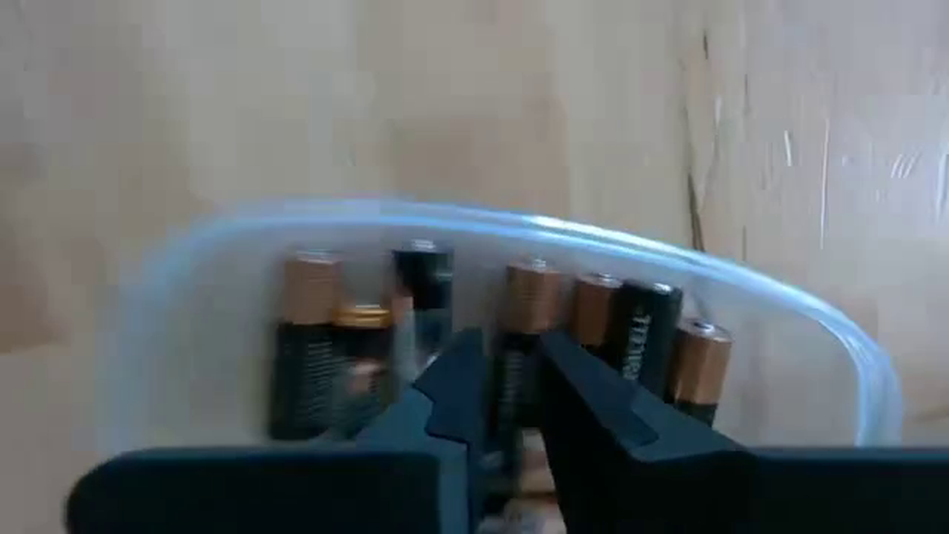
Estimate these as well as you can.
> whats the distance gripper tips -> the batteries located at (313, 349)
Something like 4.5 centimeters.
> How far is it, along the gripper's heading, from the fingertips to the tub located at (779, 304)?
Still 1.6 centimeters.
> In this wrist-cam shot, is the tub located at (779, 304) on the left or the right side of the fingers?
Easy: right.
